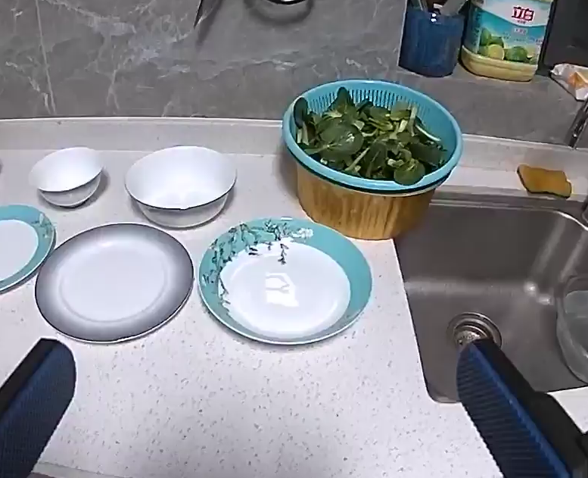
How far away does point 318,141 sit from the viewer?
0.649 metres

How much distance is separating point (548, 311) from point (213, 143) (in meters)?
0.770

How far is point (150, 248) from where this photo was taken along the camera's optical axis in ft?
2.040

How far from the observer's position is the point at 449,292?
91.4cm

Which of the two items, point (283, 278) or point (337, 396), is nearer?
point (337, 396)

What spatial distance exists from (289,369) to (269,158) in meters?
0.440

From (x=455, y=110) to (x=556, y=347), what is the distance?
511mm

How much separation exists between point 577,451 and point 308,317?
50.3cm

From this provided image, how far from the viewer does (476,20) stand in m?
0.719

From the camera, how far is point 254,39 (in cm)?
71.4

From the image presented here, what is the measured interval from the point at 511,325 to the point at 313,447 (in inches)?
24.08

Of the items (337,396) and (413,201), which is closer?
(337,396)

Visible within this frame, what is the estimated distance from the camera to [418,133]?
64.6cm

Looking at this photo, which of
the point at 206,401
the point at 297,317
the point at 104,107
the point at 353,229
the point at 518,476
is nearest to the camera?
the point at 518,476

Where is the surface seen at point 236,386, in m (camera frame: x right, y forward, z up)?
(-0.060, 0.485, -0.160)

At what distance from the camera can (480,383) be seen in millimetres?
102

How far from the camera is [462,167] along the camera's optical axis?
85.8 centimetres

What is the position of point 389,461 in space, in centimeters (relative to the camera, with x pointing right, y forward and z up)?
(9.9, 43.0, -22.7)

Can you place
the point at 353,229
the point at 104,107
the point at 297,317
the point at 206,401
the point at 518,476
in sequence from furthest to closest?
the point at 104,107 → the point at 353,229 → the point at 297,317 → the point at 206,401 → the point at 518,476

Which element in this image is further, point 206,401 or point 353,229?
point 353,229

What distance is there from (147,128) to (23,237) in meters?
0.304

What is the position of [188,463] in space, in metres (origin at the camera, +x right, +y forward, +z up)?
(-0.100, 0.412, -0.222)

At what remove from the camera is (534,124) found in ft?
2.704
